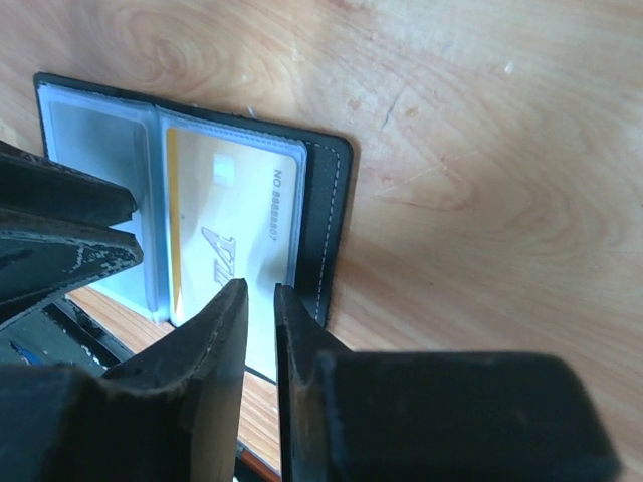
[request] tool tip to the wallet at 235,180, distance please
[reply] Approx. 1.5 inches
